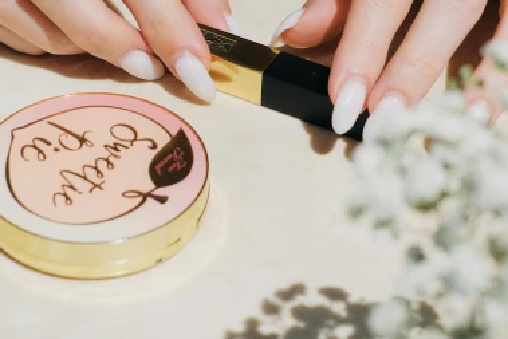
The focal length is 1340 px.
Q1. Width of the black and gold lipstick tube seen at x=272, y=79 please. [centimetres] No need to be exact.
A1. Somewhere near 2 centimetres.

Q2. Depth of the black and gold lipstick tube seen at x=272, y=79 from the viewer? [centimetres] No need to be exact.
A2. That's 50 centimetres.

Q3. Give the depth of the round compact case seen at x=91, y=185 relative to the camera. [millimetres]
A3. Its depth is about 450 millimetres.

